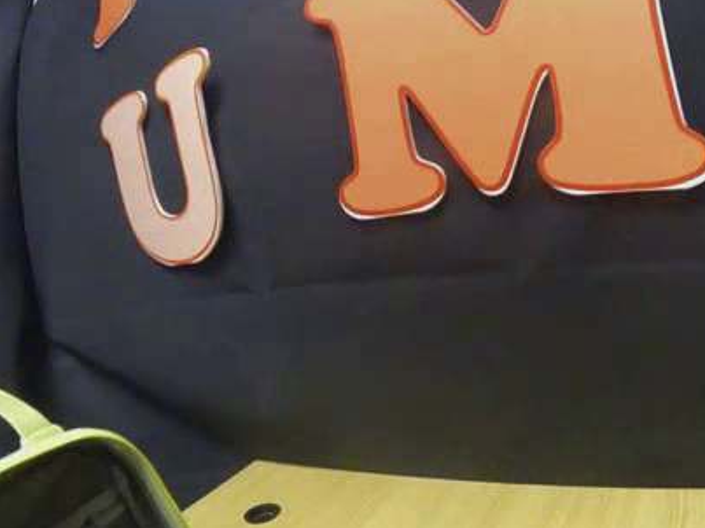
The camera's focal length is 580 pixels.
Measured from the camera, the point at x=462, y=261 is 0.530 meters away.
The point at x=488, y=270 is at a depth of 0.518 meters.
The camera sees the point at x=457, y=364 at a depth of 0.571 meters.
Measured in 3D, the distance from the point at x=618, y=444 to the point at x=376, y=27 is 0.544 meters.
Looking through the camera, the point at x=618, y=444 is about 0.502 meters away.
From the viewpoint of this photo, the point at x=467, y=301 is 0.540 meters away.
